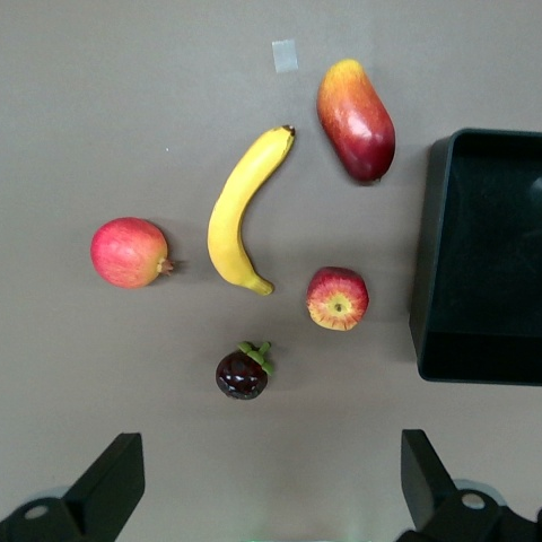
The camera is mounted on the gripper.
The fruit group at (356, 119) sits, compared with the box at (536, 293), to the left in the photo.
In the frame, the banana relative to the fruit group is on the left.
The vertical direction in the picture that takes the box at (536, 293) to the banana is up.
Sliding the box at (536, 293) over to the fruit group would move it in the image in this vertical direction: up.
